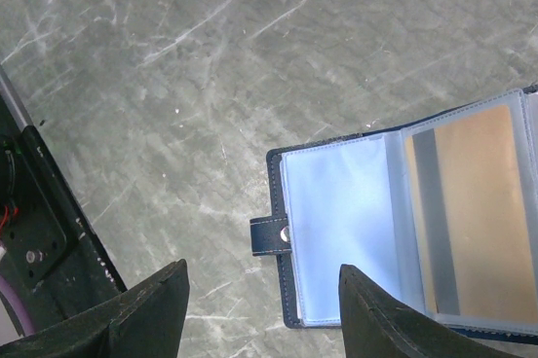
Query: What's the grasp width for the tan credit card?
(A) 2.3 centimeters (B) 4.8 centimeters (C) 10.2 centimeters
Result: B
